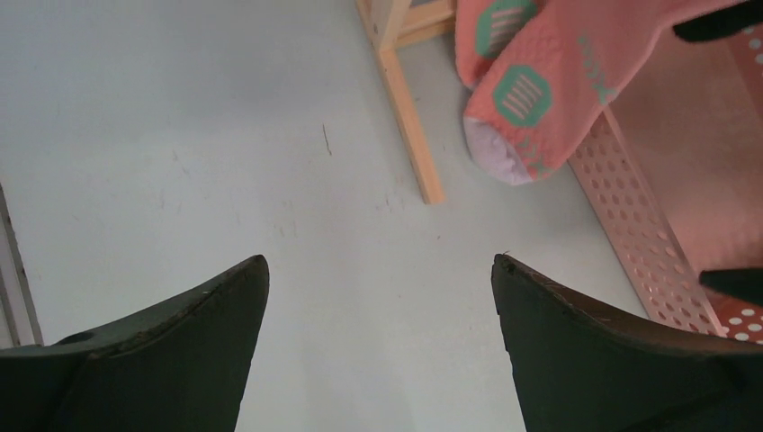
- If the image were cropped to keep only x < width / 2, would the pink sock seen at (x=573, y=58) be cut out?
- yes
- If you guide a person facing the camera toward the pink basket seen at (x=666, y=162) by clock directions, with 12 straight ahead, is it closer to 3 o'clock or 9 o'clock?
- 9 o'clock
